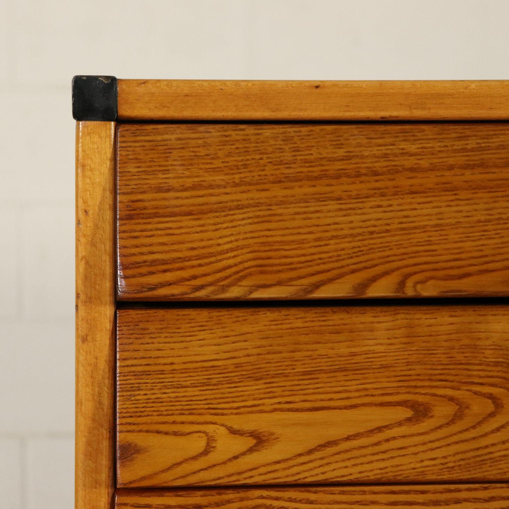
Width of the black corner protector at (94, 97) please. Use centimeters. The real width of the black corner protector at (94, 97) is roughly 4.3 centimetres.
